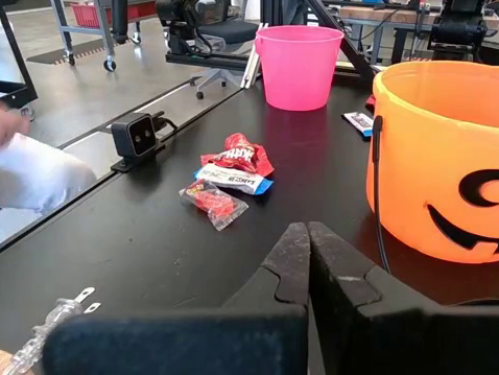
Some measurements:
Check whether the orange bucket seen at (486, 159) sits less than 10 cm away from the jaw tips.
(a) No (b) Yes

(a) No

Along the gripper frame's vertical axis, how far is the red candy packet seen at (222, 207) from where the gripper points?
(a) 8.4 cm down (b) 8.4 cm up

(a) 8.4 cm down

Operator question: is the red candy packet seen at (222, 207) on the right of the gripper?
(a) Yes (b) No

(b) No

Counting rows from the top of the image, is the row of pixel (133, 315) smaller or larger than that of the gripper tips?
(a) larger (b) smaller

(a) larger

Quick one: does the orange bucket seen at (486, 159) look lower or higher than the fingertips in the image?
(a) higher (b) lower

(a) higher

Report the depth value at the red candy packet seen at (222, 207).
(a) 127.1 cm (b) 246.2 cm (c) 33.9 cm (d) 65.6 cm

(c) 33.9 cm

